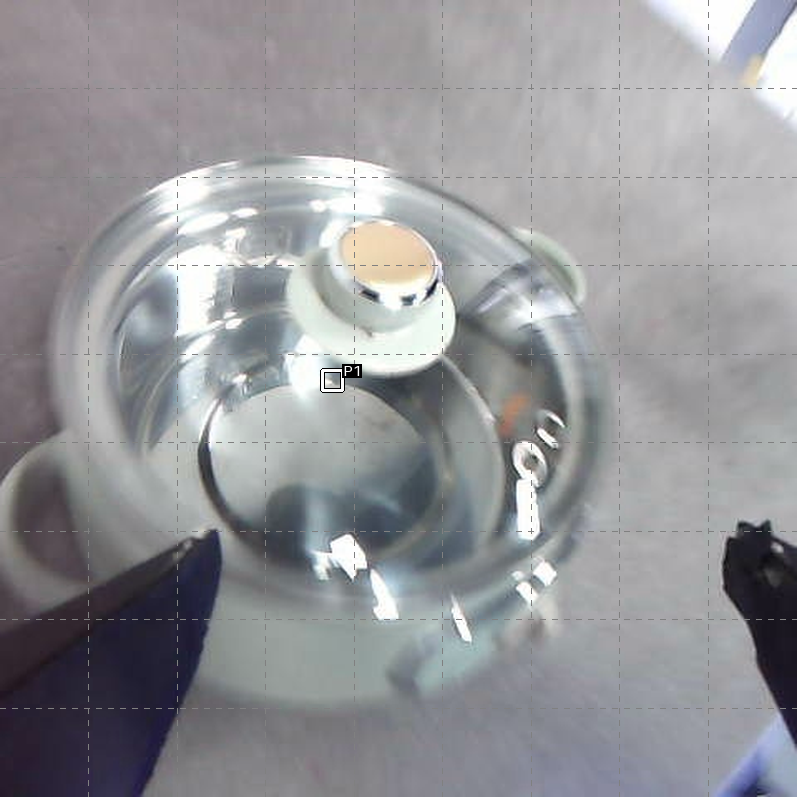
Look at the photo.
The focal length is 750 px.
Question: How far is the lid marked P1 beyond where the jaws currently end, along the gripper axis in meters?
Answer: 0.326 m.

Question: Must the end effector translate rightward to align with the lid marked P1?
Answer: No.

